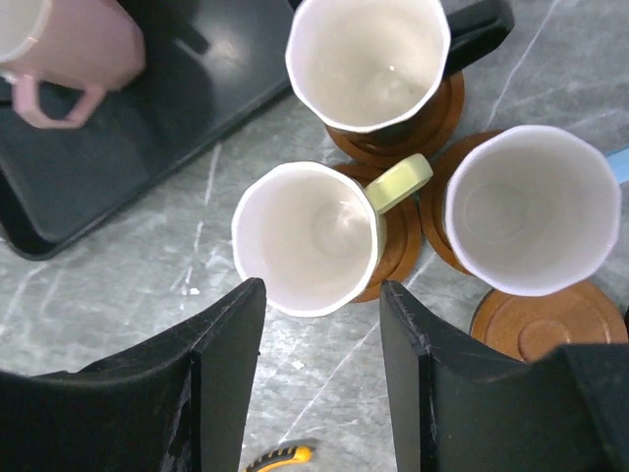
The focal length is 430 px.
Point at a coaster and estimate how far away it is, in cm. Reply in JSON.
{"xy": [523, 324], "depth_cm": 31.9}
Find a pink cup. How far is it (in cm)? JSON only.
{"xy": [66, 43], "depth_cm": 28.1}
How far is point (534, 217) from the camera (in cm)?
29.0
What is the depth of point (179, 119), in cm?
36.8
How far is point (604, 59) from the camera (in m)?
0.304
